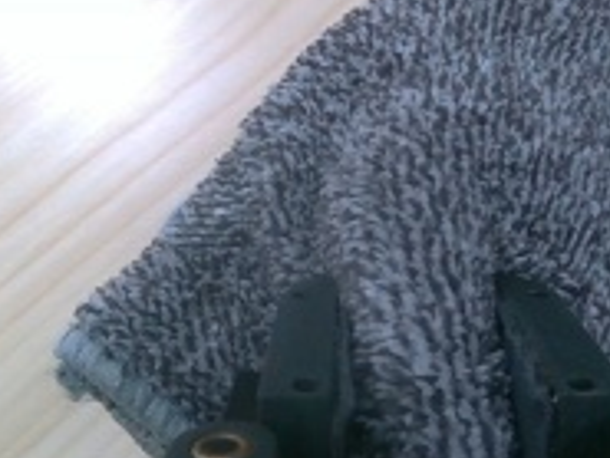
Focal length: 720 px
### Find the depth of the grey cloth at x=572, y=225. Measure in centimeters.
About 9.2 cm.

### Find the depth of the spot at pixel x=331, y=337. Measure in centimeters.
About 8.0 cm.

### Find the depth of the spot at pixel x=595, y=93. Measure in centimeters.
About 9.9 cm.

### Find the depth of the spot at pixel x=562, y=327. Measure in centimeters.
About 7.7 cm.

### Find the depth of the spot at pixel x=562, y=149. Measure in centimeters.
About 9.7 cm.

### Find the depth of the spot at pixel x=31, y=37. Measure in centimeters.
About 22.7 cm.

